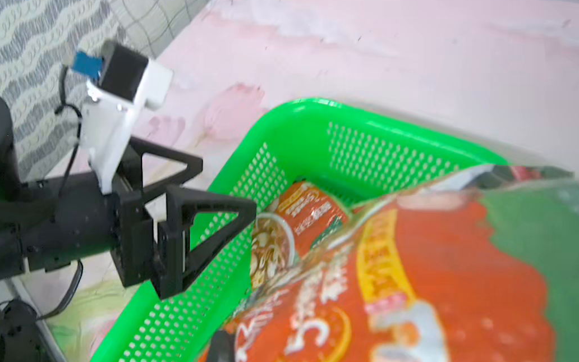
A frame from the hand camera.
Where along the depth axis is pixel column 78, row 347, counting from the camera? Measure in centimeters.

44.8 cm

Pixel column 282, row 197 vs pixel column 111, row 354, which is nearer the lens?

pixel column 111, row 354

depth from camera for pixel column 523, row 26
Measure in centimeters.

51.9 cm

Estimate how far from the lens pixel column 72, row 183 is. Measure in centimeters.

23.7 cm

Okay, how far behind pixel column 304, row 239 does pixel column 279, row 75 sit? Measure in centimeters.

20.7 cm

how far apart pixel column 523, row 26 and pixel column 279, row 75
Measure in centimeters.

32.6 cm

